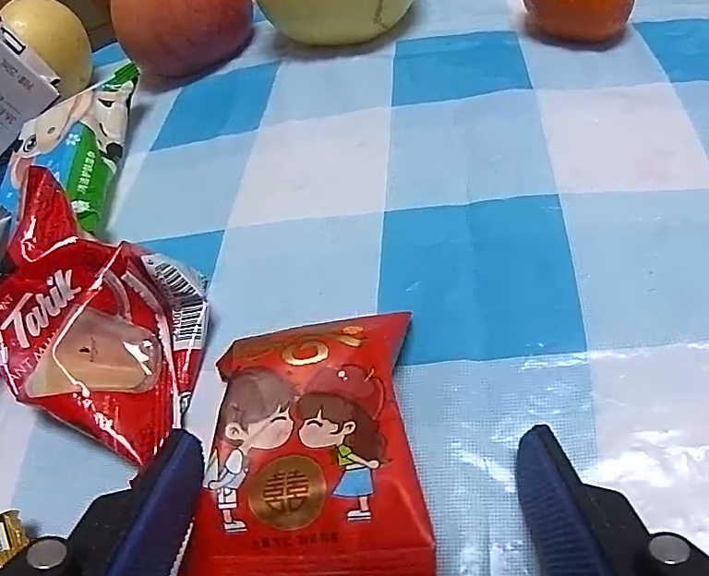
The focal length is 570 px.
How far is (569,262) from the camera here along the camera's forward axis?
152mm

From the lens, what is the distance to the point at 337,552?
0.097 metres

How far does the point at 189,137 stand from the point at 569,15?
0.172 metres

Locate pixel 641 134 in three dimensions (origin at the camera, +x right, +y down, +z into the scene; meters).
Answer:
(0.099, -0.054, 0.175)

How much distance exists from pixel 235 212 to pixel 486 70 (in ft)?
0.380

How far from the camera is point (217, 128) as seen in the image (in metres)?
0.238

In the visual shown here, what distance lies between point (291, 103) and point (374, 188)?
2.89 inches

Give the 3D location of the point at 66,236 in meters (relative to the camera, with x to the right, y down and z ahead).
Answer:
(-0.091, -0.016, 0.163)

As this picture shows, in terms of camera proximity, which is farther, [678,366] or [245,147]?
[245,147]

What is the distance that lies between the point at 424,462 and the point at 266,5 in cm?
21.3

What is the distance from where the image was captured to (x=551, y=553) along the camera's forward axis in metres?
0.090

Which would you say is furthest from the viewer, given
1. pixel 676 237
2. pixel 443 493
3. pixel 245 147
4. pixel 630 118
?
pixel 245 147

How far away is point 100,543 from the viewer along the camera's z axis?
2.98 inches

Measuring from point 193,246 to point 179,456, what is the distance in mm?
105

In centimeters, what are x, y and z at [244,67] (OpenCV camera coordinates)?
(-5.6, -11.1, 26.9)

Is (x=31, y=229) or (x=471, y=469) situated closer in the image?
(x=471, y=469)

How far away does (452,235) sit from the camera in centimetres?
16.8

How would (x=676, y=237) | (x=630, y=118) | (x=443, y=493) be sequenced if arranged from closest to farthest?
(x=443, y=493)
(x=676, y=237)
(x=630, y=118)

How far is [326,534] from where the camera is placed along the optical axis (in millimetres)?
99

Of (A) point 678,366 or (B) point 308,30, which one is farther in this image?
(B) point 308,30

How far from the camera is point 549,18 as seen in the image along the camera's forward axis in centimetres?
21.3

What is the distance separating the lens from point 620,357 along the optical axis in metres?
0.130

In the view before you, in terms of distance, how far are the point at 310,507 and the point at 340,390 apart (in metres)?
0.026
